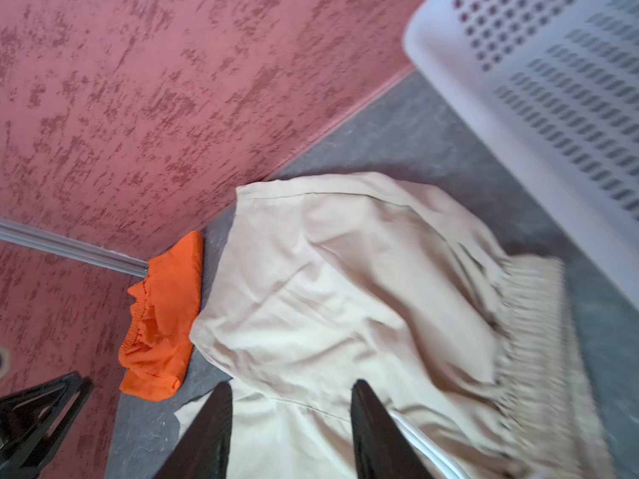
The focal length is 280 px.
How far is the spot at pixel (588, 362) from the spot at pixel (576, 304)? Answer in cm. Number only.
3.7
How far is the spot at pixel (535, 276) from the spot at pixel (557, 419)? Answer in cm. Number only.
9.4
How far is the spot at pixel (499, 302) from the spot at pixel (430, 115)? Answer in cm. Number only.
21.6
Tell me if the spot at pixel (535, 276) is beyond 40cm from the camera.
no
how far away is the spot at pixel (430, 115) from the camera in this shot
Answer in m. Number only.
0.361
